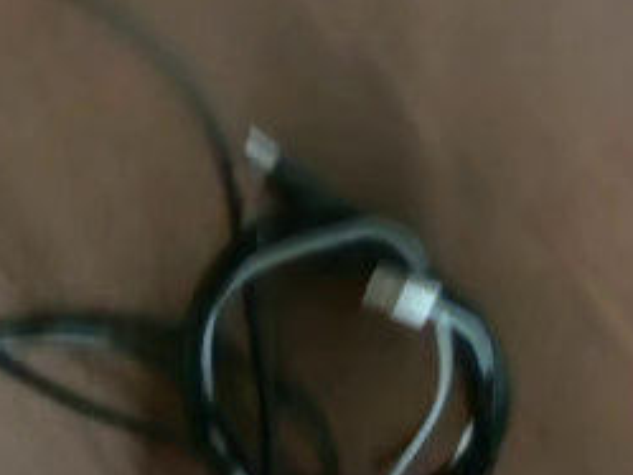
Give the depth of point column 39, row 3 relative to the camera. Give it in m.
0.276 m
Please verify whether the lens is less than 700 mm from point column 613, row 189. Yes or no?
yes
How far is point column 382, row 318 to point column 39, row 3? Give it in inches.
6.2 in
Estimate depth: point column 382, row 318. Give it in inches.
11.5 in
